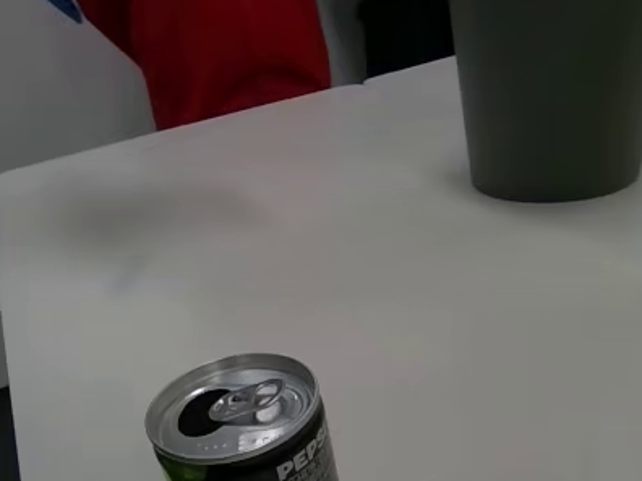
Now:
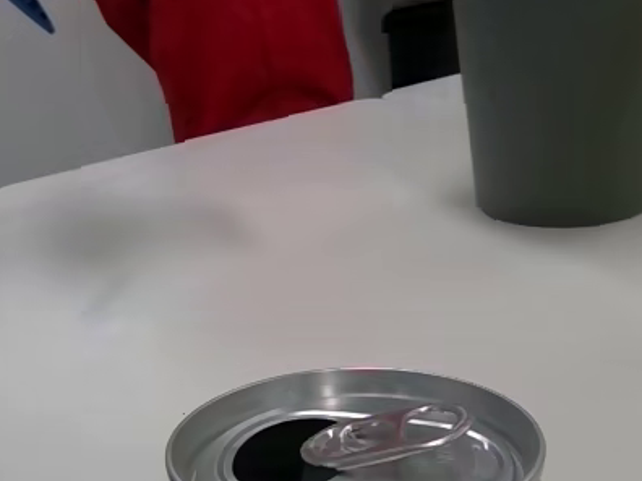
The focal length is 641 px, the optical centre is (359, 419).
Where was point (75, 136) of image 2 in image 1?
[53, 126]
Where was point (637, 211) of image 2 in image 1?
[619, 187]
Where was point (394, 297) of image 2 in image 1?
[403, 268]
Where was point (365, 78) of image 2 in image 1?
[340, 64]
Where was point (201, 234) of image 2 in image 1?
[209, 216]
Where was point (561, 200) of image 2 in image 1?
[550, 177]
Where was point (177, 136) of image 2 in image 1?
[160, 123]
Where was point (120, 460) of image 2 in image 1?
hidden
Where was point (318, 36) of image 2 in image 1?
[299, 24]
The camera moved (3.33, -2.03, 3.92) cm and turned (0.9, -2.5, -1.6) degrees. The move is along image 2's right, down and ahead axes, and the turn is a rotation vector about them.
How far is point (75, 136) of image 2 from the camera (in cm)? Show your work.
Match in image 1: (53, 126)
Lens distortion: small
Without the rotation = (53, 126) rotated by (-0.9, 2.5, 1.6) degrees = (97, 136)
Disparity in x = 97 - 75 = 22 px
Pixels from centre = 97 - 359 = -262 px
Depth = (focal length * move right - pixels from centre * move ahead) / disparity = (641 * 3.33 - (-262) * 3.92) / 22 = (2134.53 - (-1027.04)) / 22 = 3161.57 / 22 = 143.7 cm
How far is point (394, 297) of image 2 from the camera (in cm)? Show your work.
Match in image 1: (403, 268)
Lens distortion: small
Without the rotation = (403, 268) rotated by (-0.9, 2.5, 1.6) degrees = (435, 280)
Disparity in x = 435 - 394 = 41 px
Pixels from centre = 435 - 359 = 76 px
Depth = (focal length * move right - pixels from centre * move ahead) / disparity = (641 * 3.33 - 76 * 3.92) / 41 = (2134.53 - 297.92) / 41 = 1836.61 / 41 = 44.8 cm
